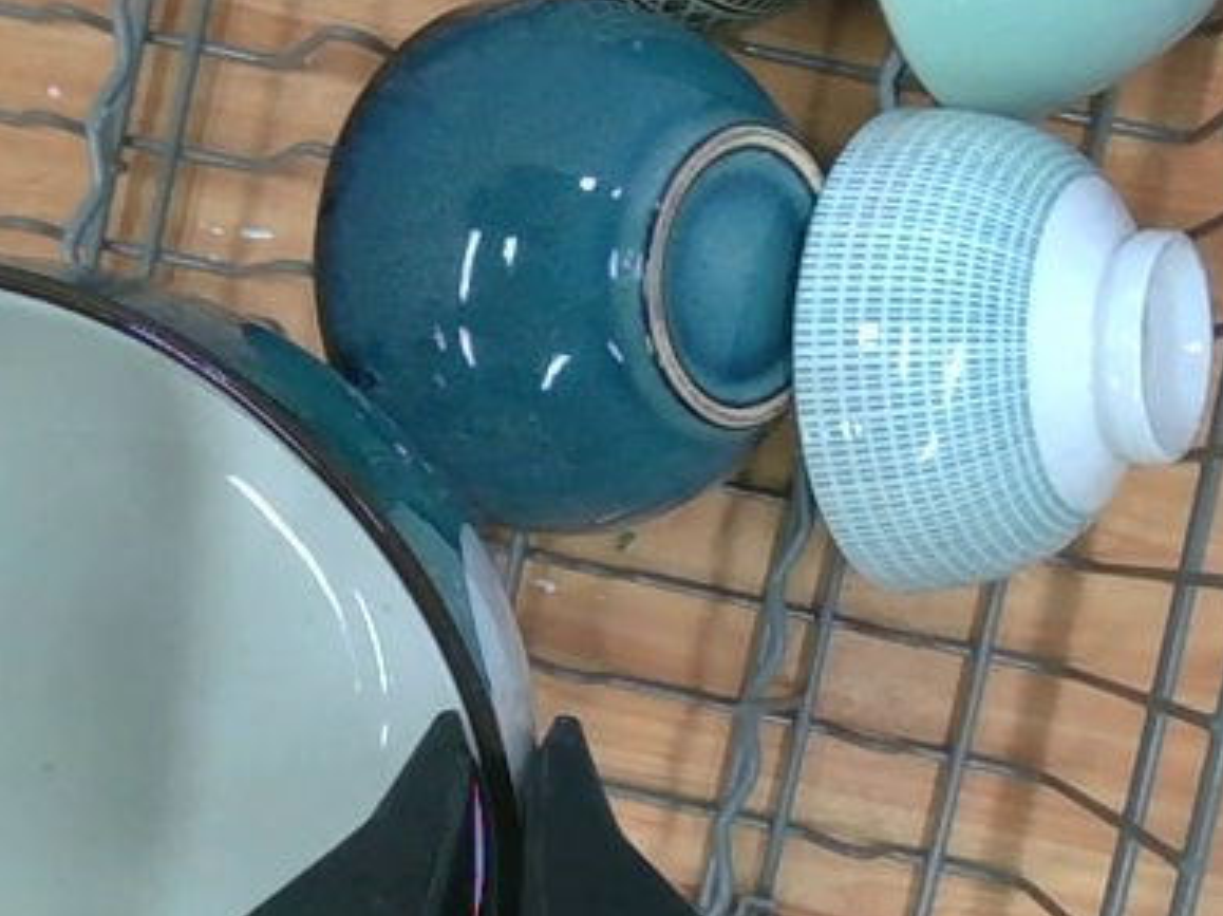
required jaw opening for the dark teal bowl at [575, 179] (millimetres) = 98
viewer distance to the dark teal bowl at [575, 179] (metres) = 0.259
